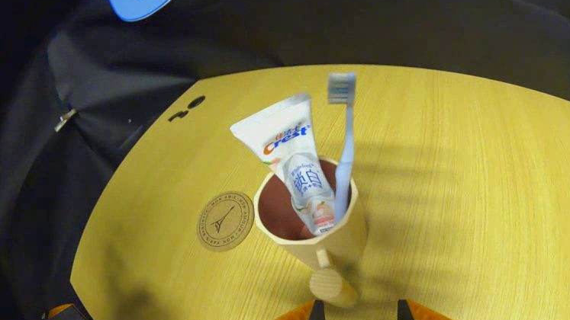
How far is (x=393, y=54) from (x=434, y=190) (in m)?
0.321

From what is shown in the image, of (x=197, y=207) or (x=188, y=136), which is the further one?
(x=188, y=136)

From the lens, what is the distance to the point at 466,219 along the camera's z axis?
0.190 m

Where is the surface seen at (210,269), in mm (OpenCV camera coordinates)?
(-100, 143, 265)

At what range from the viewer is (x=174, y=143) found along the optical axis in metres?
0.518

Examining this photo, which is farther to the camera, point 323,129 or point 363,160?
point 323,129

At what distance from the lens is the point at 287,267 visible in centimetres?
23.2

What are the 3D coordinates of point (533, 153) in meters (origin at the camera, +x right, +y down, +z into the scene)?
(0.319, -0.029, 0.199)

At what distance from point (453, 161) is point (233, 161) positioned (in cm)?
31.4

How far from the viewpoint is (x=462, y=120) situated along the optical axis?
0.917 feet

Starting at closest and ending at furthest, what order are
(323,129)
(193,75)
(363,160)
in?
(363,160) < (323,129) < (193,75)

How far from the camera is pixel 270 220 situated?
19.1 cm

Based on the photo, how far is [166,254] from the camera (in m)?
0.309

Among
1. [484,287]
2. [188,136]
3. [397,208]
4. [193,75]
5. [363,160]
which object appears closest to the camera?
[484,287]

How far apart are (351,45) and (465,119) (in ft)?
0.876

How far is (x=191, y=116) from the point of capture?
57.5 cm

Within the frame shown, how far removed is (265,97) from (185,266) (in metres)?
0.372

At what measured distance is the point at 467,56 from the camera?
311 millimetres

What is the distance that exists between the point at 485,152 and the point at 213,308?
1.319ft

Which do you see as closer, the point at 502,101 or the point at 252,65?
the point at 502,101

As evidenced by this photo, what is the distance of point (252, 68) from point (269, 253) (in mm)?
520

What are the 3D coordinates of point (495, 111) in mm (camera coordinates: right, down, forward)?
(310, -104, 269)

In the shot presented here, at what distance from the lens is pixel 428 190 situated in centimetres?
23.0
